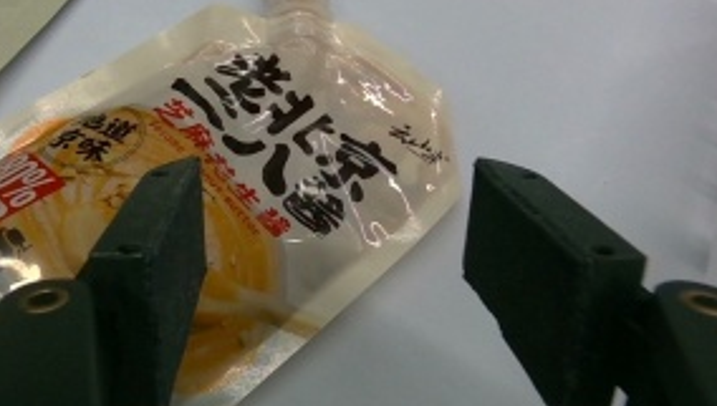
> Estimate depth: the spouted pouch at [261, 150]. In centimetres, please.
14.3 cm
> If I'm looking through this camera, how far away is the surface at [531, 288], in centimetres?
8.3 cm
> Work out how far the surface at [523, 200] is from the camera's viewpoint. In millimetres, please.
86 mm
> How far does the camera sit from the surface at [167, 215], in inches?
3.0 in
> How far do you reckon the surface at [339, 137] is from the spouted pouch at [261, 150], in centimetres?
2.4 cm
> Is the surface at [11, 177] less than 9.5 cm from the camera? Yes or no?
No
